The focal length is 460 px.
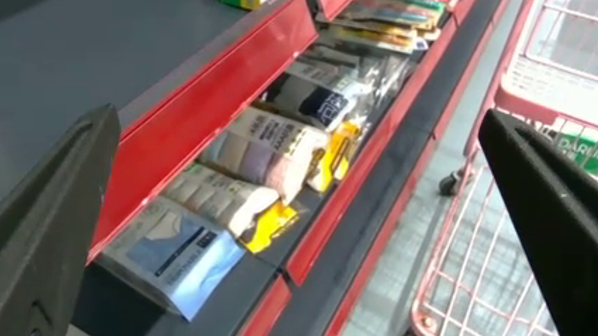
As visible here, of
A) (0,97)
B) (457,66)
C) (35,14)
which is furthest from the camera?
(457,66)

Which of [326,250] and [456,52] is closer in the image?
[326,250]

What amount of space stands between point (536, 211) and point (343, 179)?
2.184 feet

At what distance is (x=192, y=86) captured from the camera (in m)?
0.253

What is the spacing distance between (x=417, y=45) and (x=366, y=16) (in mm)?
139

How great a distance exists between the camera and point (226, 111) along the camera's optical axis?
281 millimetres

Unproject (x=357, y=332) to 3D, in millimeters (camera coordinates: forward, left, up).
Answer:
(1111, -136, -383)

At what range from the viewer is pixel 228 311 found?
23.74 inches

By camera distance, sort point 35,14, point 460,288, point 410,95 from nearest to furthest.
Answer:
1. point 35,14
2. point 410,95
3. point 460,288

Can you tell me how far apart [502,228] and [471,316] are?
12.46 inches

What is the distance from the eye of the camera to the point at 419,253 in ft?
4.172

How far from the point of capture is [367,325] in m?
1.125

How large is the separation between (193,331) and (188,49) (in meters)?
0.421

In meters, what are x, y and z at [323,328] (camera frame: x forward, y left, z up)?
(0.987, -0.048, -0.333)

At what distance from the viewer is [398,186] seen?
1266mm

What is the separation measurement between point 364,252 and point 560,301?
1034 millimetres

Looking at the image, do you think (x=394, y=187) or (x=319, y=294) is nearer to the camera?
(x=319, y=294)

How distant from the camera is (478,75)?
182.2 centimetres

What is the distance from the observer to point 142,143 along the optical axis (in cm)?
23.0

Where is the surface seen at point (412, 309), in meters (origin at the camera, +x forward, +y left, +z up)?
(1.041, -0.246, -0.308)

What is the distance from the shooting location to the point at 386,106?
2.943ft

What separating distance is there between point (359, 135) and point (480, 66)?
129.3cm

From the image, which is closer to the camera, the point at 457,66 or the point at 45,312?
the point at 45,312
